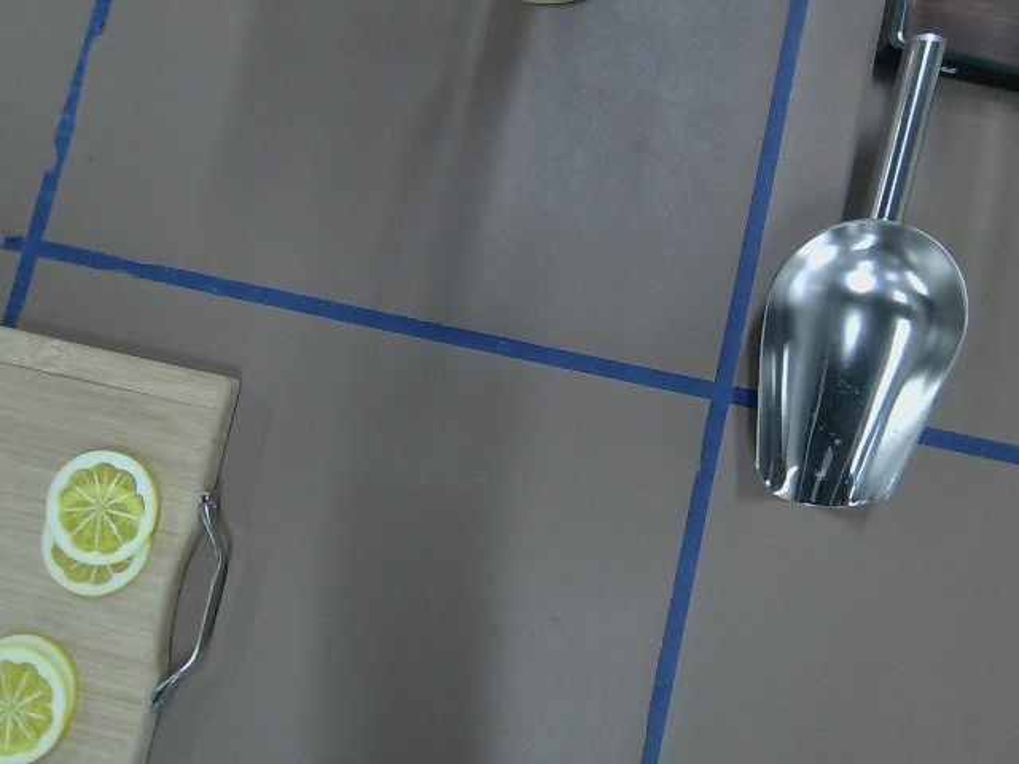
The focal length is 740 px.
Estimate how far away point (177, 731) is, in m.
0.394
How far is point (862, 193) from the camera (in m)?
0.410
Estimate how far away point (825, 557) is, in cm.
39.2
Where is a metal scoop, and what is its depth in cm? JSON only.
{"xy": [865, 314], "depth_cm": 36.3}
